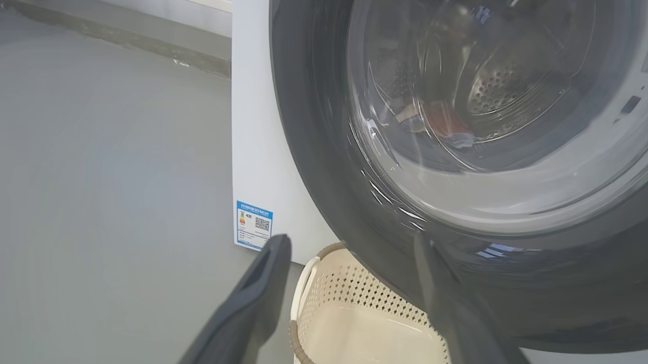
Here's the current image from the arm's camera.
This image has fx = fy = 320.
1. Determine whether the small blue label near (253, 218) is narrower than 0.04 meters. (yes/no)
no
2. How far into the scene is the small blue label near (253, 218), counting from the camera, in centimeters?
55
